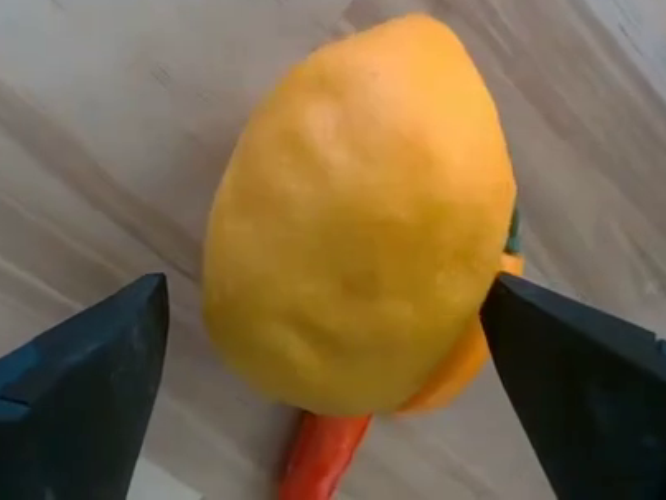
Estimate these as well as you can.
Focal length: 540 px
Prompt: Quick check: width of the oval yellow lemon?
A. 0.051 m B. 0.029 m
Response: A. 0.051 m

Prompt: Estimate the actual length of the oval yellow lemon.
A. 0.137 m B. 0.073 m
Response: B. 0.073 m

